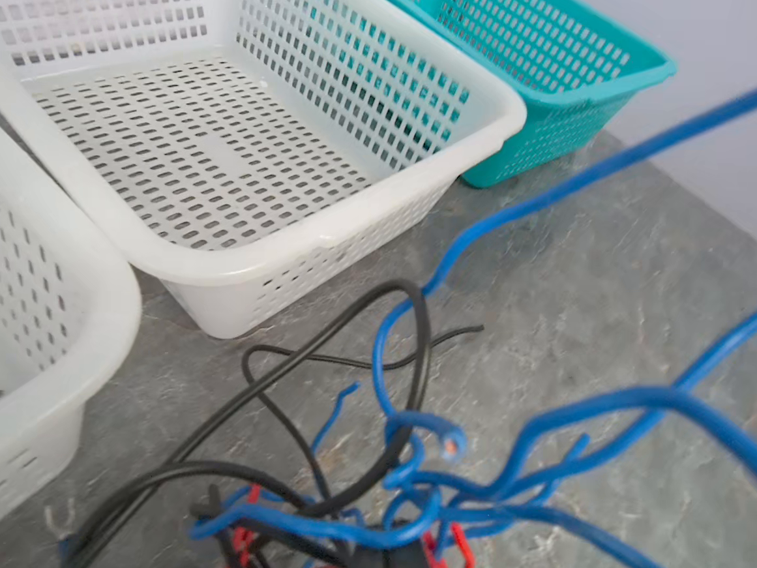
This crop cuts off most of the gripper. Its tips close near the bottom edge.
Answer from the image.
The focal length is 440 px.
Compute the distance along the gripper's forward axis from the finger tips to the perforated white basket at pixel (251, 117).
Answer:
Around 34.6 cm to go.
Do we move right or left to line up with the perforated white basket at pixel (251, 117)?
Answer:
Left, I think.
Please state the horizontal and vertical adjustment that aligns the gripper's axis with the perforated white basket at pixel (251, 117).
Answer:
Shift 10.6 cm left and 4.9 cm up.
